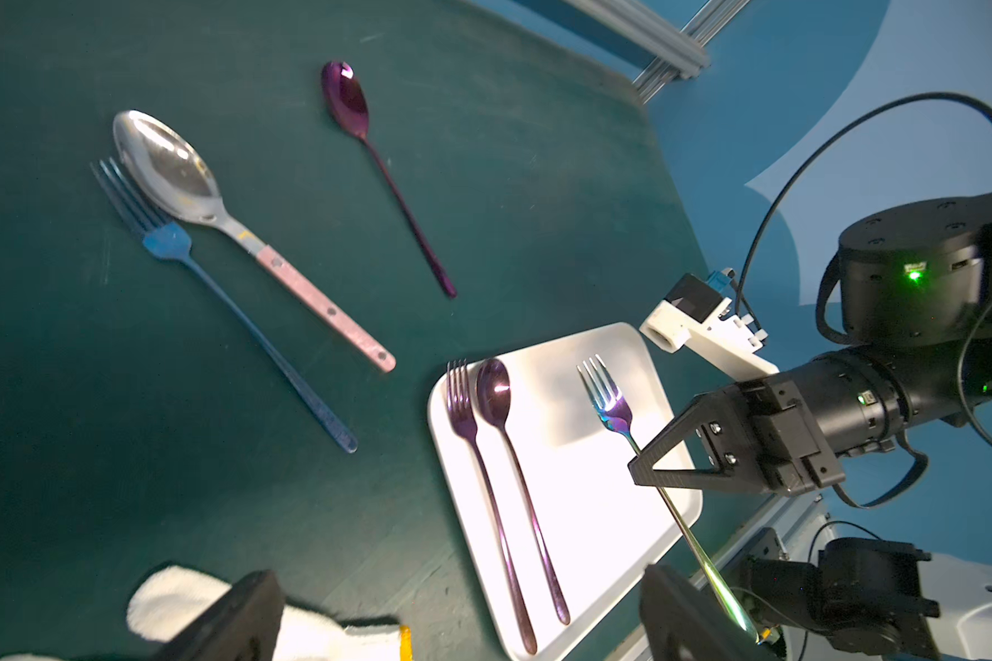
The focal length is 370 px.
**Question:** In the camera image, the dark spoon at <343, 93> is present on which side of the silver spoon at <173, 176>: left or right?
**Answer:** right

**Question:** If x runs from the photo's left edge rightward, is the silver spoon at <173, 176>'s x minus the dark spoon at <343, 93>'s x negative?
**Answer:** yes

